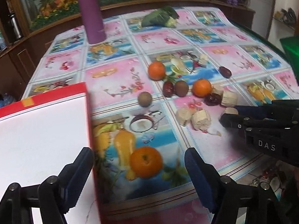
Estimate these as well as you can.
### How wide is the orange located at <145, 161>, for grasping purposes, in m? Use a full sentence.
The real width of the orange located at <145, 161> is roughly 0.035 meters.

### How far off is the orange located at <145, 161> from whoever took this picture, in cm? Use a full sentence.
The distance from the camera to the orange located at <145, 161> is 14.3 centimeters.

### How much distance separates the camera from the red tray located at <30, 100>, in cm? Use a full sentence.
From where the picture was taken, the red tray located at <30, 100> is about 22.6 centimeters away.

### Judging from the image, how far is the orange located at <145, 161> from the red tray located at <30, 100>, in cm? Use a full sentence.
Going straight from the orange located at <145, 161> to the red tray located at <30, 100> covers 23.5 centimeters.

